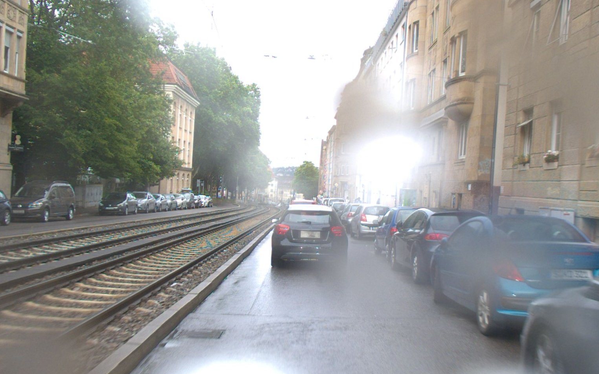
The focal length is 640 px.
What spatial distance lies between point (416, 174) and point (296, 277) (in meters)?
26.7

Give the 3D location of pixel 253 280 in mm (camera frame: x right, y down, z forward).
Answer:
(-874, 1706, 12140)

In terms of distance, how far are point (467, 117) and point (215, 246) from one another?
41.4 feet

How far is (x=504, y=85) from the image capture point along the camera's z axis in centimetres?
2473

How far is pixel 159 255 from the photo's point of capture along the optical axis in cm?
1633

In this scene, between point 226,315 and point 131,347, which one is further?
point 226,315

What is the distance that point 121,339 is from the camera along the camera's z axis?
6.84 metres

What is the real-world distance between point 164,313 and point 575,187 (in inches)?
457

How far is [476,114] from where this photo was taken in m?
25.6

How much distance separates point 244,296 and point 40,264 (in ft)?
16.7

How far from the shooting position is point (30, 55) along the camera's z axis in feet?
128

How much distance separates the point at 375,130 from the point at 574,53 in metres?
45.7

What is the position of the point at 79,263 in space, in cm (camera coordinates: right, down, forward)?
(-440, 147, 1281)

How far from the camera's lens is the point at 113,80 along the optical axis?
42.1 meters

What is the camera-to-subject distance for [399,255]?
14.4 metres

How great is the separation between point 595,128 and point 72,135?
96.0 ft

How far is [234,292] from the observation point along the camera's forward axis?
10512mm

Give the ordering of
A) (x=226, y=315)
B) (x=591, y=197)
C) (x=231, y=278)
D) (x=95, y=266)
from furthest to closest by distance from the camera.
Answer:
(x=591, y=197) > (x=95, y=266) > (x=231, y=278) > (x=226, y=315)

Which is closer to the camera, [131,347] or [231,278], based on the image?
[131,347]

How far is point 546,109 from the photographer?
18.2 m

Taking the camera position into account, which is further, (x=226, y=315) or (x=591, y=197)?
(x=591, y=197)

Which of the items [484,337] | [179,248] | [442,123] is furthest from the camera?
[442,123]

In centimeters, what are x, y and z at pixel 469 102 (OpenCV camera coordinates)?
(699, -333, 2604)
